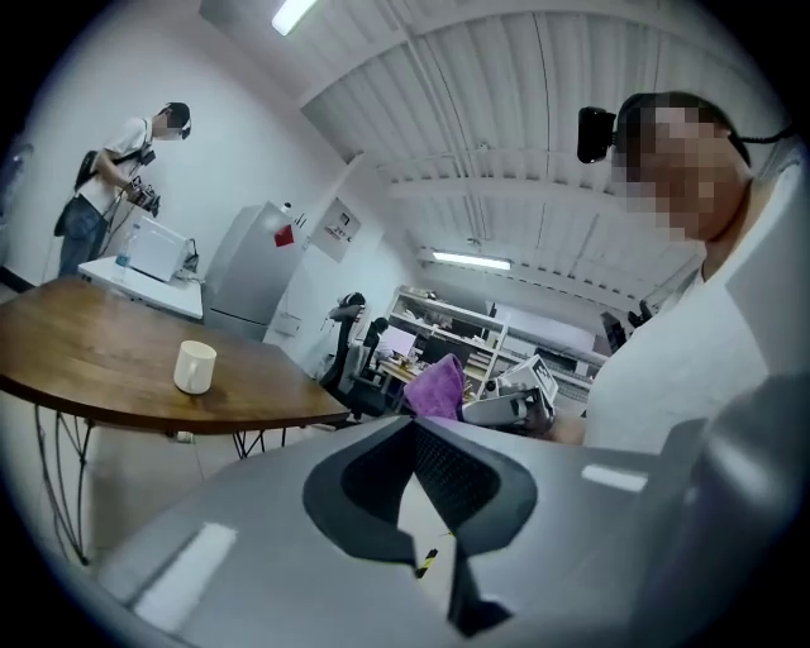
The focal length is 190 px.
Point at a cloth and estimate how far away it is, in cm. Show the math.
Location: (434, 392)
Edges: (412, 382), (464, 388)
Size in the image = √((464 − 412)² + (388 − 382)²) = 52 px
Physical size ≈ 5.7 cm
Depth = focal length × physical size / size in the image = 190 × 5.7 / 52 = 20.8 cm
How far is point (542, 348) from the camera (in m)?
3.020
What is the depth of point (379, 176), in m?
2.390
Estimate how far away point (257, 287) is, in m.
1.290
